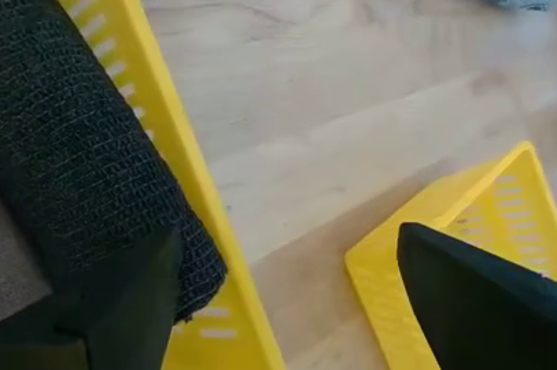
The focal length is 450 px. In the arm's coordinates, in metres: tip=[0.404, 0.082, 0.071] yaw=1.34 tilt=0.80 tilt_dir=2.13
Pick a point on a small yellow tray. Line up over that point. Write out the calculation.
Small yellow tray: at (512, 222)
Where the gripper would land: (155, 241)
Gap right in the picture ≈ 0.190 m
Gap up in the picture ≈ 0.009 m
Picture right, in the arm's axes = (cos(yaw), sin(yaw)) = (cos(1.34), sin(1.34)) = (0.229, 0.973)
Picture up, in the arm's axes = (-sin(yaw), cos(yaw)) = (-0.973, 0.229)
Move = gap right × picture right + gap up × picture up = 0.190 × (0.229, 0.973) + 0.009 × (-0.973, 0.229) = (0.035, 0.187) m
New position = tip + move = (0.404, 0.082) + (0.035, 0.187) = (0.439, 0.269) m
Length of the move = √(0.035² + 0.187²) = 0.190 m
Already lined up (within 0.02 m)? 0.190 ≥ 0.02, so no
